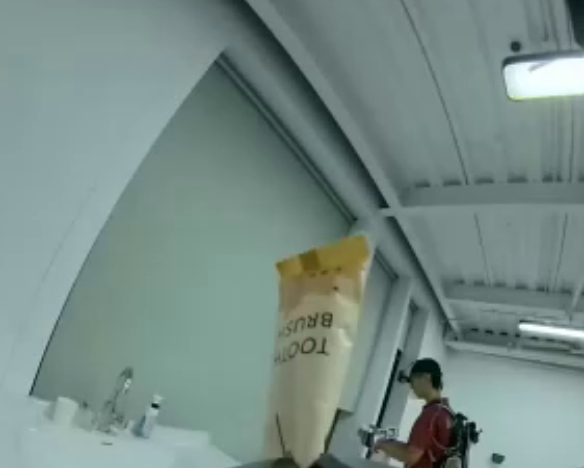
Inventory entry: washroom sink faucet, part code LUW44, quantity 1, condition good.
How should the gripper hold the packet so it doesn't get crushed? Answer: Gently, with a light grip
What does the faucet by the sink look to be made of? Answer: It seems to be made of shiny, chrome-like metal.
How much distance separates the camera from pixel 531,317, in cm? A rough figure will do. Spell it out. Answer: Three hundred one centimetres
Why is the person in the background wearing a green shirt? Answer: The shirt is actually red.
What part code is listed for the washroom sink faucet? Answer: The listed part code is LUW44.
